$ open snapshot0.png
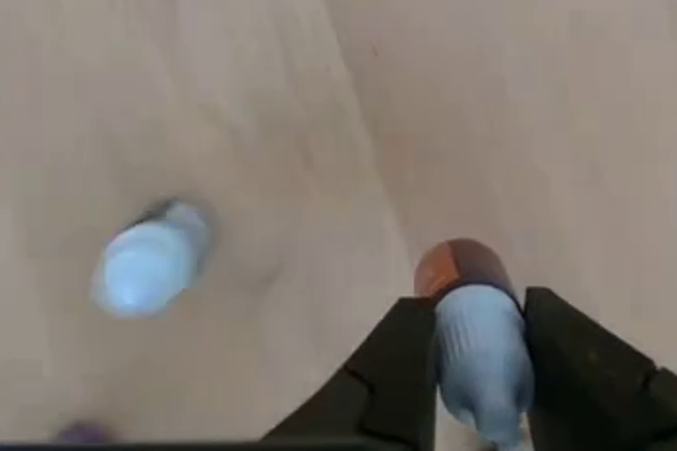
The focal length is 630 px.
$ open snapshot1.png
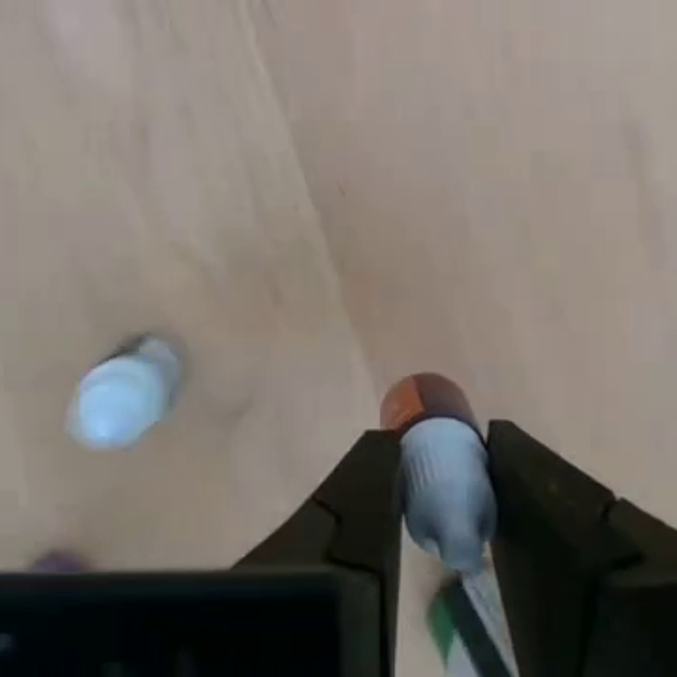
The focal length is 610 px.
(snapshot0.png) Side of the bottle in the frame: right.
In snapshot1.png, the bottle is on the right.
